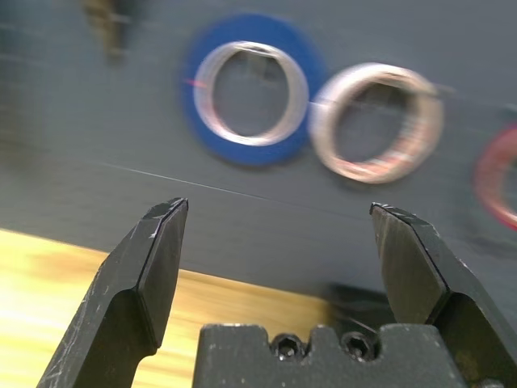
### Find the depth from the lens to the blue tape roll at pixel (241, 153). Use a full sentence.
Measured from the camera, the blue tape roll at pixel (241, 153) is 229 mm away.

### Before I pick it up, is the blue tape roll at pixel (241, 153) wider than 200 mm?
Nope.

